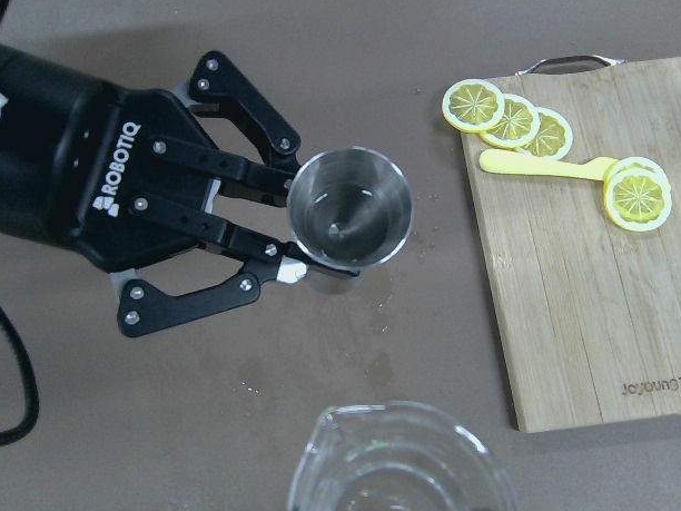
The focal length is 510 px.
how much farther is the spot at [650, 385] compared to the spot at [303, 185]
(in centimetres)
21.1
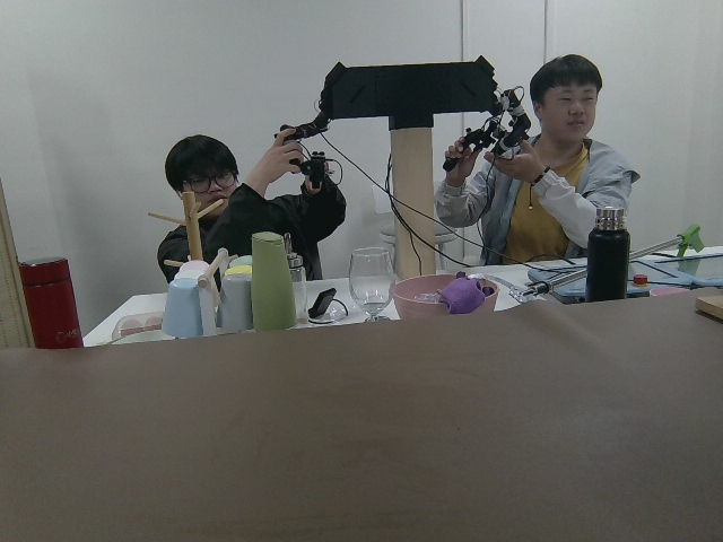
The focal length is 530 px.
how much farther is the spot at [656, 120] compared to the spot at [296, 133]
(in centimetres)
134.5
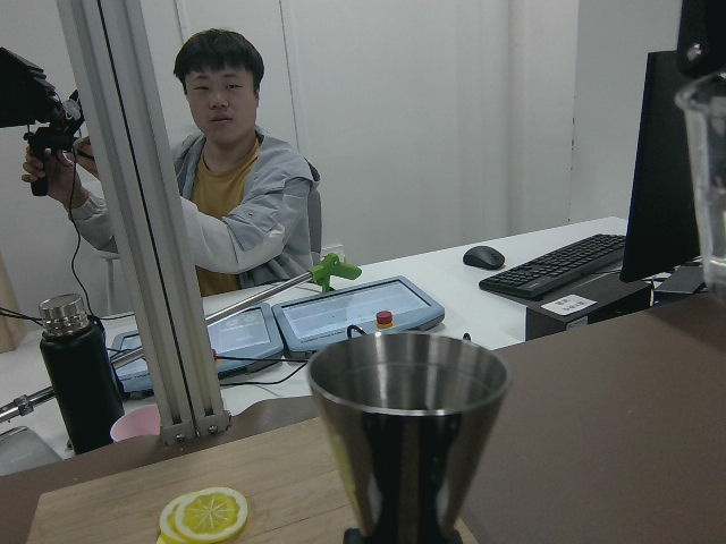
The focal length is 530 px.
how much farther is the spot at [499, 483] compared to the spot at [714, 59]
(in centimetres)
28.5
